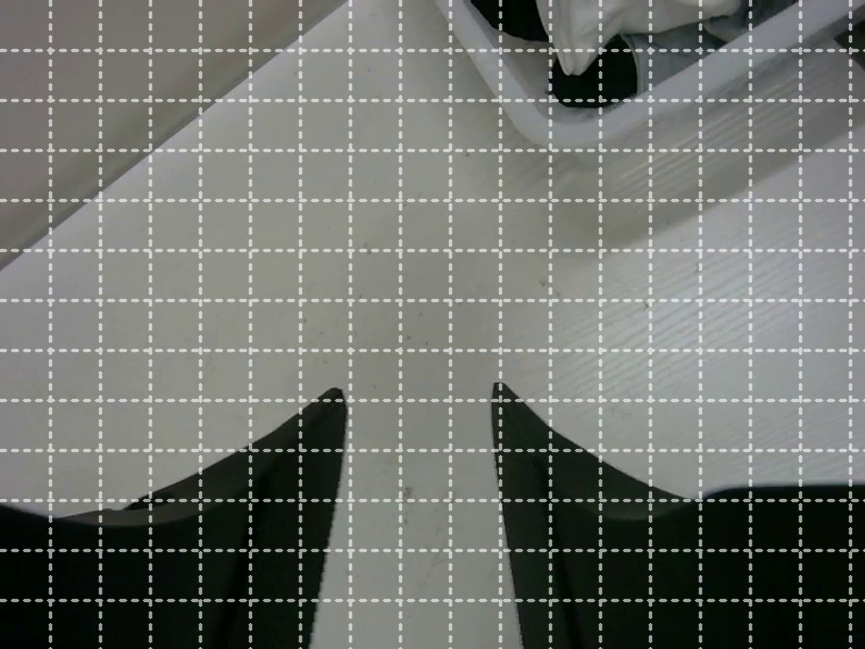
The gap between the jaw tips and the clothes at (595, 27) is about 28.1 centimeters.
